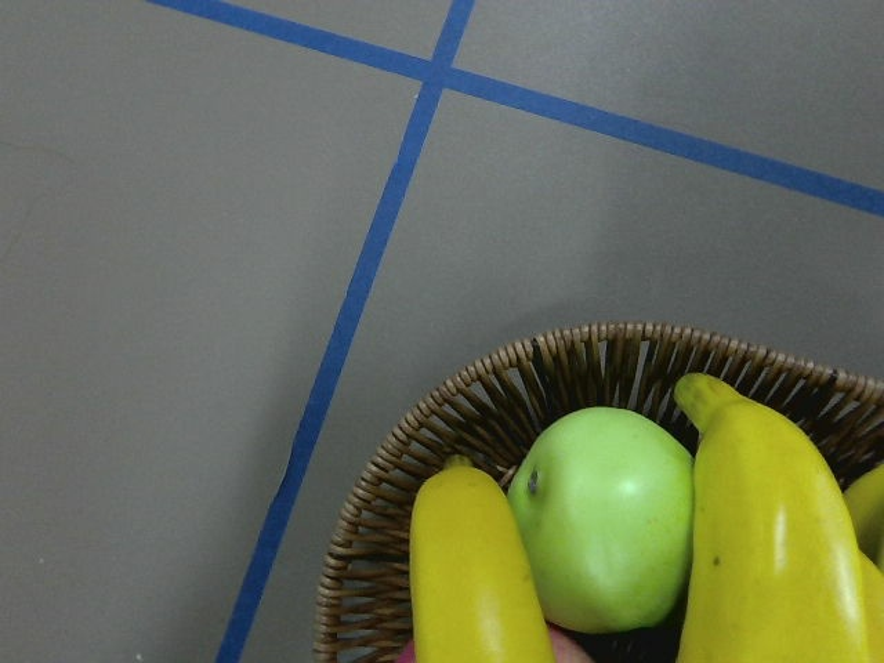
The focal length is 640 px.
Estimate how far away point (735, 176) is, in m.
0.266
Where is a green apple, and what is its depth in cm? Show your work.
Pixel: (600, 493)
Endpoints: (600, 406), (600, 631)
Apparent span = 631 - 406 = 225 px
Real span ≈ 6.2 cm
Depth = focal length × real span / apparent span = 640 × 6.2 / 225 = 17.6 cm
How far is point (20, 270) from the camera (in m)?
0.301
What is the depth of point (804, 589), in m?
0.129
